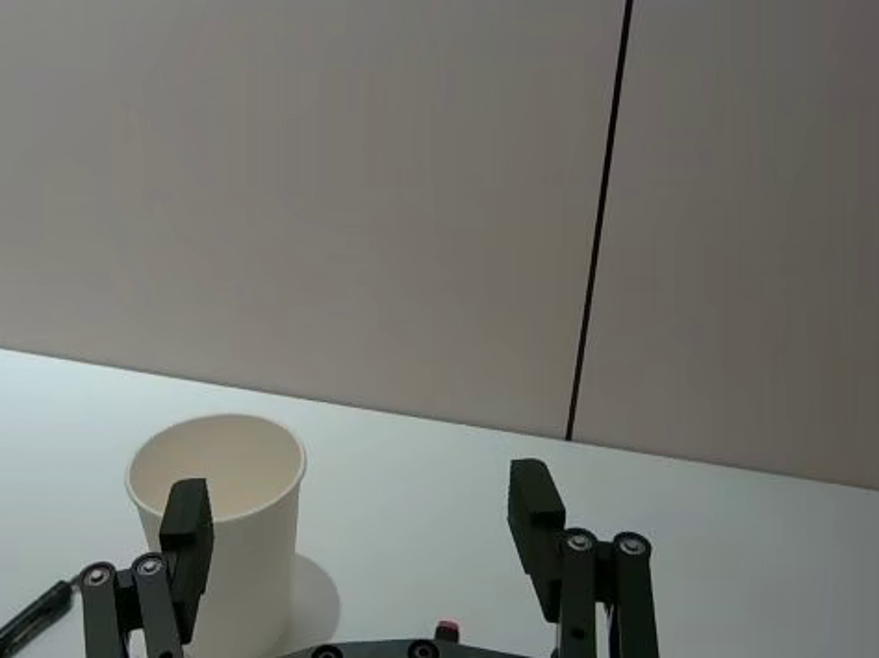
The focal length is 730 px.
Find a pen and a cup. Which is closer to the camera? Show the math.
Pen: at (4, 655), depth ≈ 39.4 cm
Cup: at (245, 519), depth ≈ 32.7 cm
Depths: 32.7 < 39.4
Answer: cup
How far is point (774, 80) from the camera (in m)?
0.427
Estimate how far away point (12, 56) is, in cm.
56.8
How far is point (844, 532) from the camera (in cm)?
47.1
